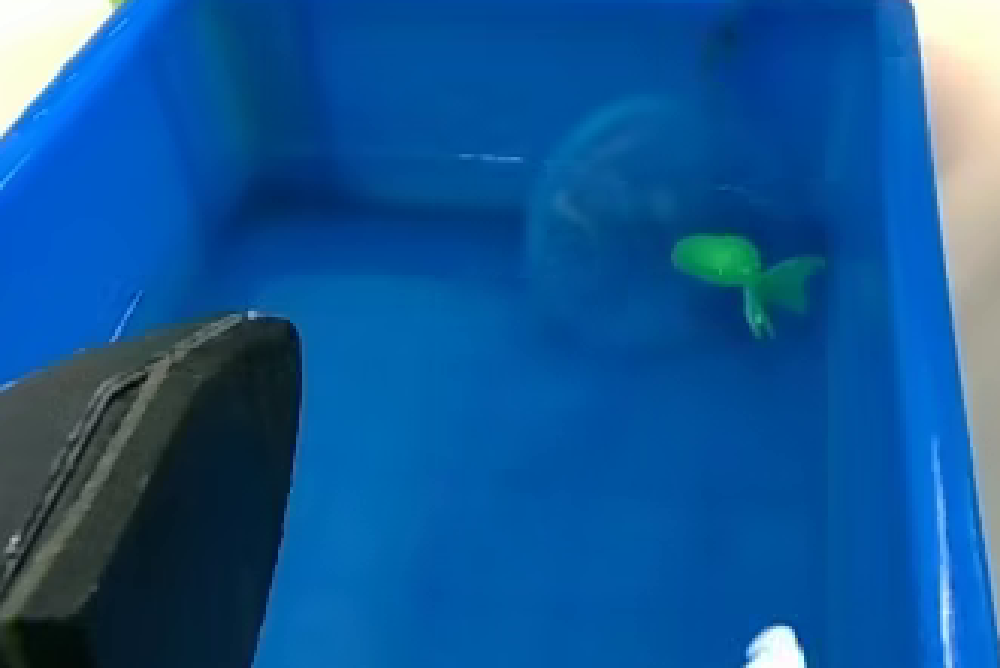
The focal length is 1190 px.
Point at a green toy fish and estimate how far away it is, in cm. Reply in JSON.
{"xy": [726, 261], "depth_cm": 29.6}
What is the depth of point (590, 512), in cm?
24.4
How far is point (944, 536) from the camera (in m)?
0.158
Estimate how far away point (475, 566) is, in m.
0.234
